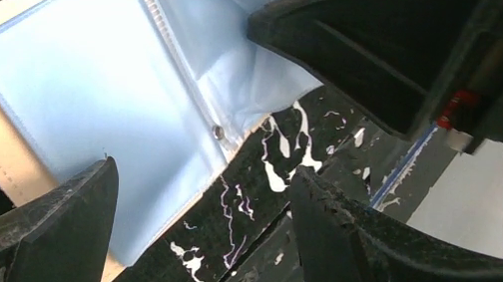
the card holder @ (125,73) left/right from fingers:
27 mm to the left
